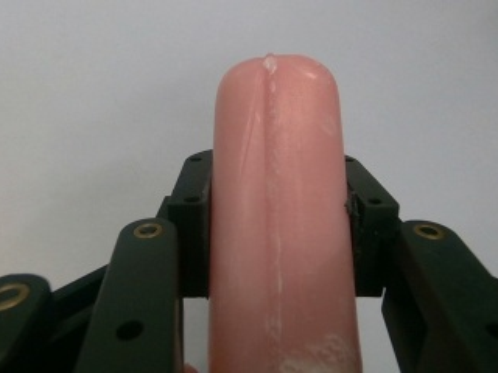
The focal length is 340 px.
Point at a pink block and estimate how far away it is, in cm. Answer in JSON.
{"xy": [282, 291], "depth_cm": 7.0}
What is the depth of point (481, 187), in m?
0.209
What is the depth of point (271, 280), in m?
0.071
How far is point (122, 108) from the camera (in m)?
0.200
